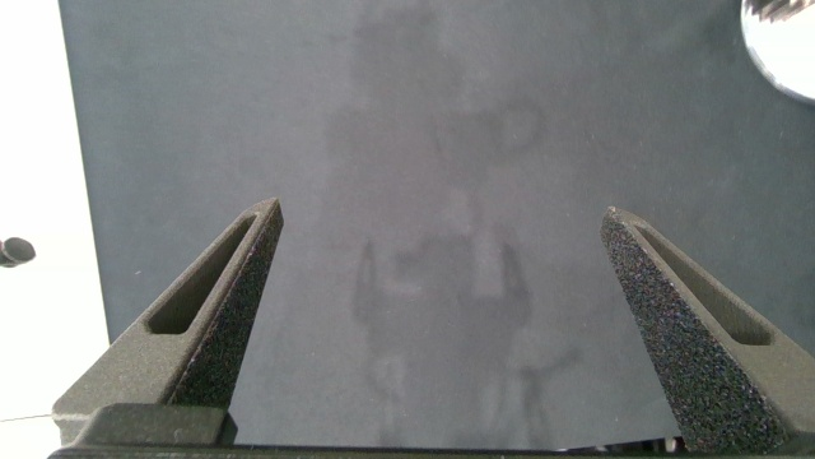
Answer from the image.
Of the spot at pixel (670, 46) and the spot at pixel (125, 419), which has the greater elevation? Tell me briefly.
It's the spot at pixel (125, 419).
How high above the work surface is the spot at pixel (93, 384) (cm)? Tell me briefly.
It's 25.4 centimeters up.
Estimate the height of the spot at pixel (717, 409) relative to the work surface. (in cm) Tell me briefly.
It's 23.8 centimeters up.
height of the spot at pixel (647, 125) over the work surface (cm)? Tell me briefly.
It's 0.0 centimeters up.
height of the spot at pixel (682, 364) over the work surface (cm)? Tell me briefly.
It's 22.9 centimeters up.
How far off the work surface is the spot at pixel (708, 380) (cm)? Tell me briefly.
Its height is 23.6 centimeters.
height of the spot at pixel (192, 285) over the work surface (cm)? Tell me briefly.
It's 23.2 centimeters up.
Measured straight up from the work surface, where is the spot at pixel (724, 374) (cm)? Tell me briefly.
It's 24.0 centimeters up.
